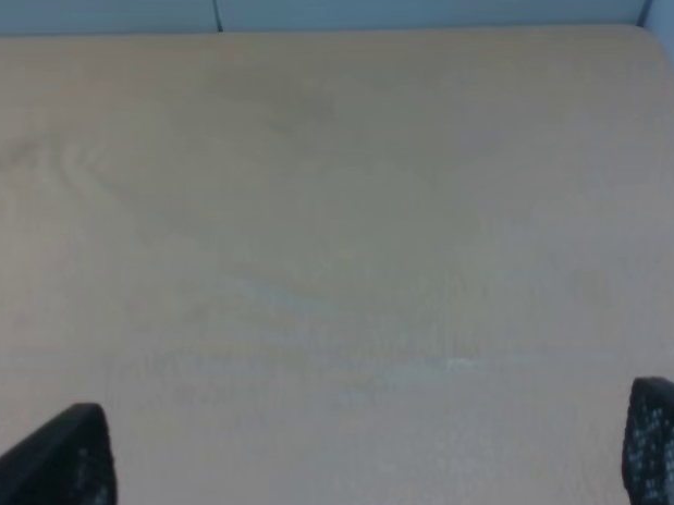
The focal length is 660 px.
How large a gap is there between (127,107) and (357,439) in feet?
1.29

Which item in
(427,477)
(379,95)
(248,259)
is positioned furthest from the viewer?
(379,95)

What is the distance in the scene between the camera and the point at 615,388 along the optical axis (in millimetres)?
427

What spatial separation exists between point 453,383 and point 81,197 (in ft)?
1.08

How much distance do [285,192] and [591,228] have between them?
0.806 feet

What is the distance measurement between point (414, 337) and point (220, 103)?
31.3 centimetres

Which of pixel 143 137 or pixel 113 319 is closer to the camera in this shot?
pixel 113 319

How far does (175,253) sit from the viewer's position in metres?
0.50

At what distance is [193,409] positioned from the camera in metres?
0.41

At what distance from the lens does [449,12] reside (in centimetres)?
72.2

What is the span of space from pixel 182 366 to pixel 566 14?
0.57 metres

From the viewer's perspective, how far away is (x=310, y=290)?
1.569ft

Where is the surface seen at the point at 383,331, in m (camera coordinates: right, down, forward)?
(0.032, 0.054, 0.455)

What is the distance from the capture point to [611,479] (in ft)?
1.27

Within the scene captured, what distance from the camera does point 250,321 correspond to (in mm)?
459

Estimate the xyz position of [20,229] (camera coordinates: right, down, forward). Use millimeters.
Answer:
(-243, -18, 516)

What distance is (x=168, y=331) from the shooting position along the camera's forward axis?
45.3 cm

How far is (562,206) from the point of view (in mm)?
540

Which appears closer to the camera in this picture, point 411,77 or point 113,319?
point 113,319

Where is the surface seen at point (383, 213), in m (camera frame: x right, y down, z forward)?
(0.038, -0.031, 0.532)

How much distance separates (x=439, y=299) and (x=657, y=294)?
157 millimetres

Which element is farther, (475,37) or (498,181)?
(475,37)

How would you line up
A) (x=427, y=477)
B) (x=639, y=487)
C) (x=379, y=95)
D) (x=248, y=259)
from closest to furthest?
(x=639, y=487), (x=427, y=477), (x=248, y=259), (x=379, y=95)
